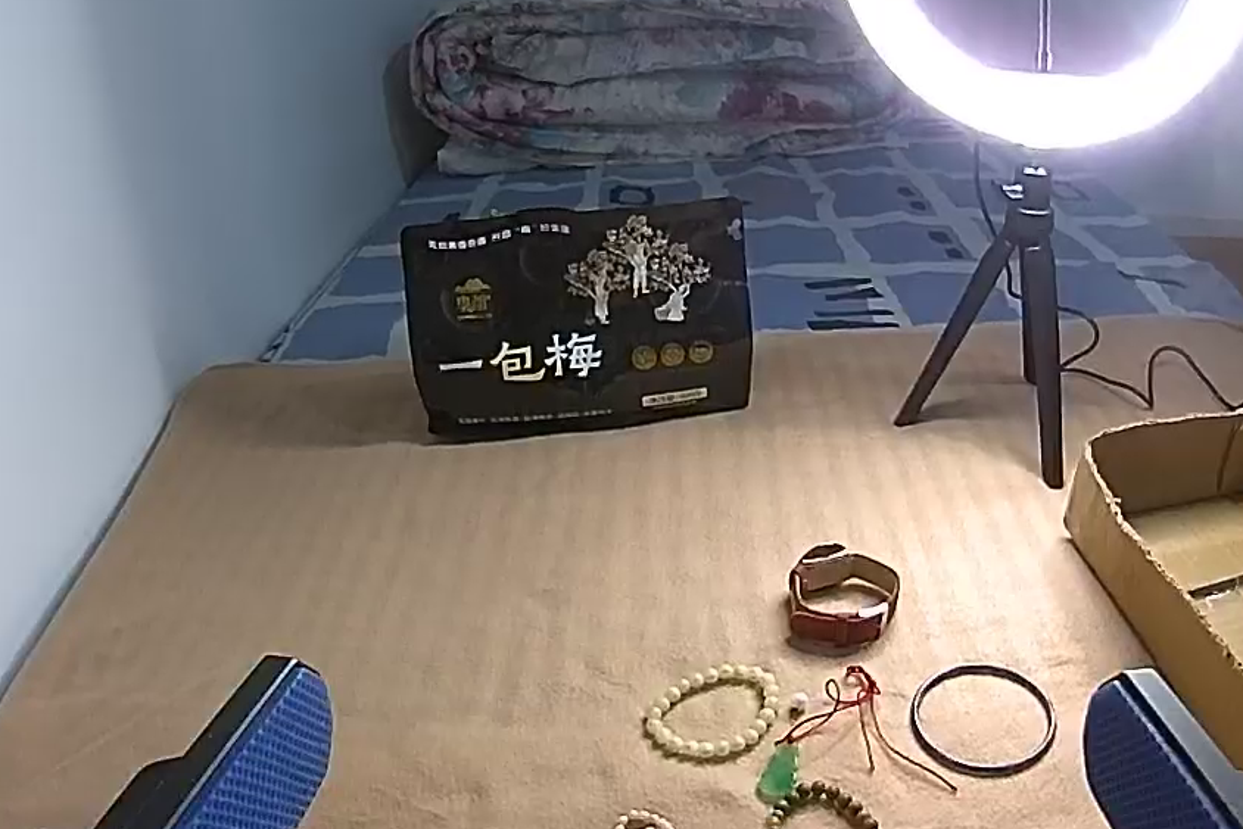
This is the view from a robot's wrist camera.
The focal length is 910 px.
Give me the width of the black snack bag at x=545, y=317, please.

15 cm

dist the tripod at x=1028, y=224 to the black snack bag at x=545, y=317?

32 cm

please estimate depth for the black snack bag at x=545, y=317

60 cm

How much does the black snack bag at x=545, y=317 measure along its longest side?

23 cm

